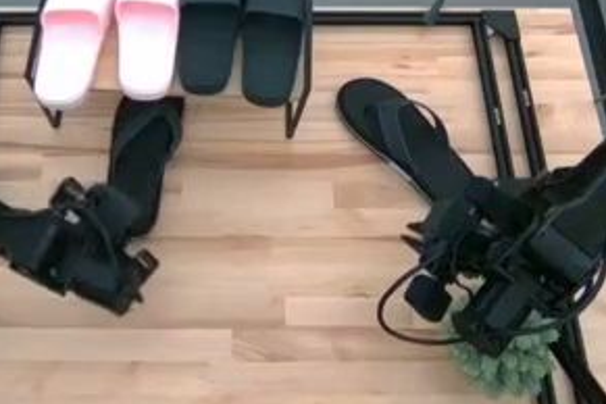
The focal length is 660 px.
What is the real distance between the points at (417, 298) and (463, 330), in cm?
7.5
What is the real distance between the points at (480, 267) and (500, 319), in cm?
8.7
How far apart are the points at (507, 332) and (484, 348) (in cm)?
3.7
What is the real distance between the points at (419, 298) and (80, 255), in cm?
41.0
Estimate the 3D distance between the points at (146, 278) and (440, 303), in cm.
38.1
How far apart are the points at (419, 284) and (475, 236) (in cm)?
8.7
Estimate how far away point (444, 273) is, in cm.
80.9
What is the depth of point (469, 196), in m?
0.83
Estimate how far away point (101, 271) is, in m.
0.79
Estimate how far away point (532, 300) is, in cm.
69.2
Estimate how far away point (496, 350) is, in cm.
69.6
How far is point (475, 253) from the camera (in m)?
0.77
